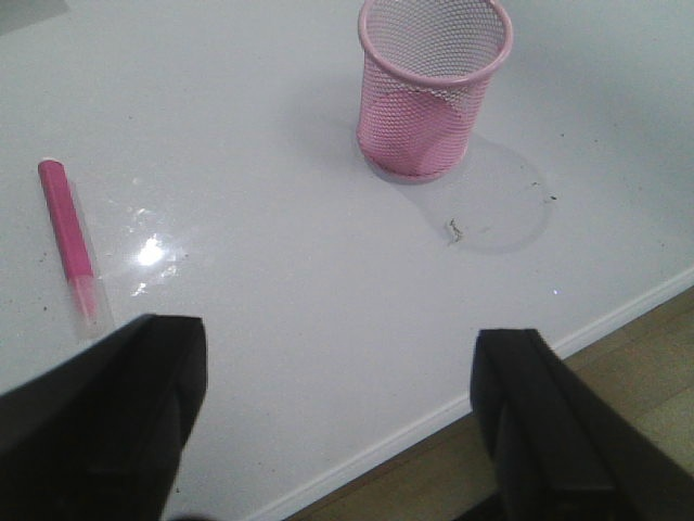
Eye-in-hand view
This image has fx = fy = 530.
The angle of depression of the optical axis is 65°.
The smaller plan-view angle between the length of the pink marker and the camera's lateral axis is 65°.
